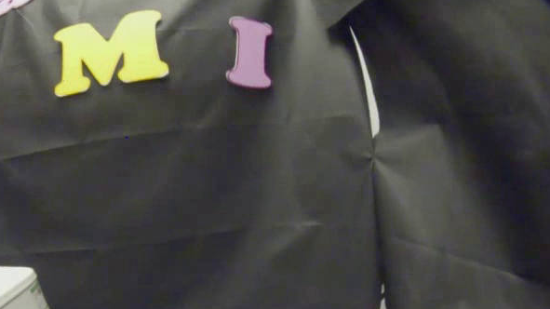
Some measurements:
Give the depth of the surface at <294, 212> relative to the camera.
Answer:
108 cm.
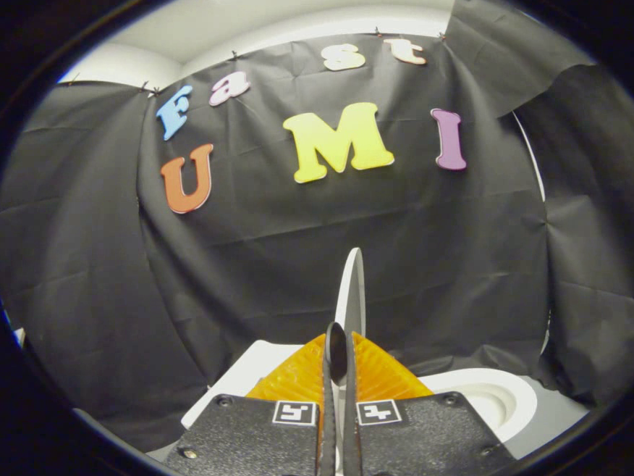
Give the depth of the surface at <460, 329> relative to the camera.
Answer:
93 cm.
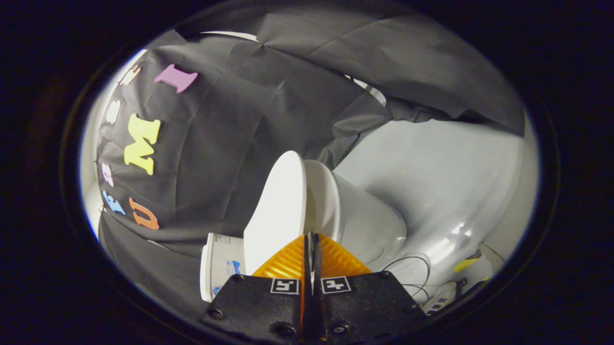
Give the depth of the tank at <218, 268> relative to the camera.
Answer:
36 cm.
